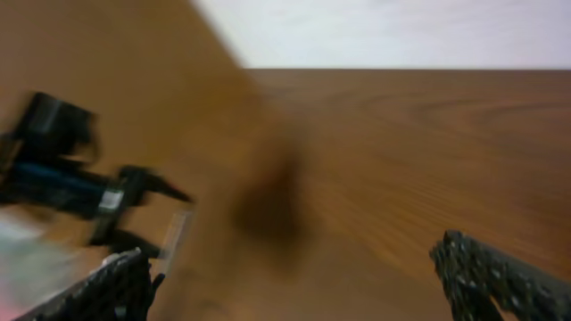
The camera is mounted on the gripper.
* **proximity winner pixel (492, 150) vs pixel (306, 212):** Pixel (492, 150)
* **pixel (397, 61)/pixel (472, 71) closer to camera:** Pixel (472, 71)
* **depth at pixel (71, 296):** 7cm
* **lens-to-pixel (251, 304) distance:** 41cm
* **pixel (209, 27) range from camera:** 92cm
